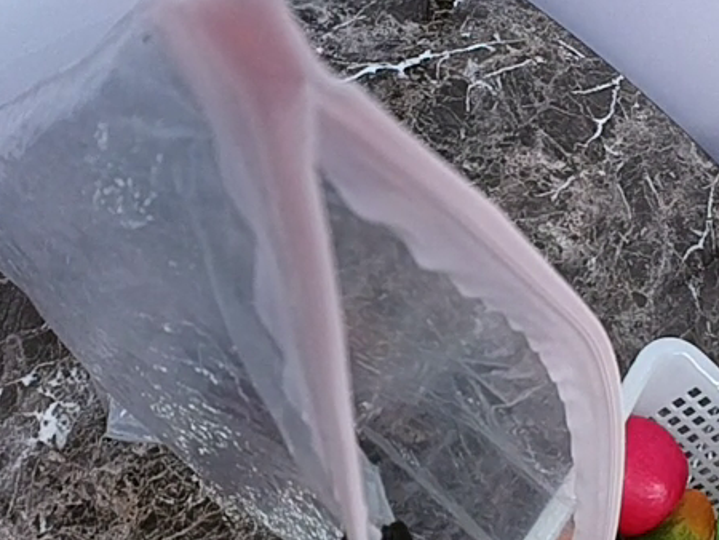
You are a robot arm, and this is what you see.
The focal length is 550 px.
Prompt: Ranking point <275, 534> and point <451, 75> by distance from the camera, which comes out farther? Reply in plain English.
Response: Point <451, 75>, it's more distant.

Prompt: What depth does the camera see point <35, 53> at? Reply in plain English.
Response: The depth is 15.3 inches.

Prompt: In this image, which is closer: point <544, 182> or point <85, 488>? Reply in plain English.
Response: Should be point <85, 488>.

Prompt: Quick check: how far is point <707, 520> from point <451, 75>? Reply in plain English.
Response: About 17.9 inches apart.

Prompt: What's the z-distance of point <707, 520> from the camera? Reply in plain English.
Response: 11.4 inches.

